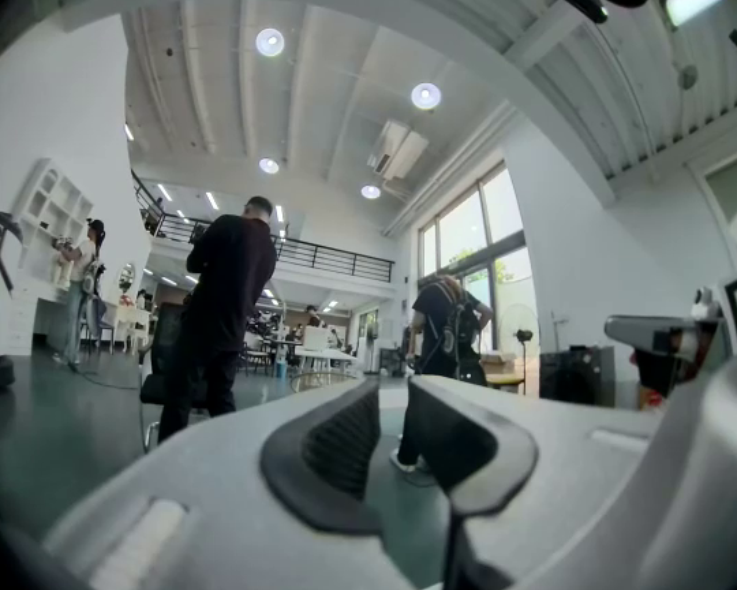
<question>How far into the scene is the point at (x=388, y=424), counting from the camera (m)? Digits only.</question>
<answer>2.09</answer>
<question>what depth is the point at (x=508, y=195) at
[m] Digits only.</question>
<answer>3.05</answer>
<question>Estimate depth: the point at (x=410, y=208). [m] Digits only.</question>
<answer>5.33</answer>
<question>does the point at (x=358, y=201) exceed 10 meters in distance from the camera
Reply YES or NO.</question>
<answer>NO.</answer>
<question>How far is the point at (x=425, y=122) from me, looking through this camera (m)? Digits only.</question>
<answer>3.71</answer>
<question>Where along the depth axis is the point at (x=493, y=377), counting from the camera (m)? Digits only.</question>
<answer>2.17</answer>
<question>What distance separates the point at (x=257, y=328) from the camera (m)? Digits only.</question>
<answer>5.20</answer>
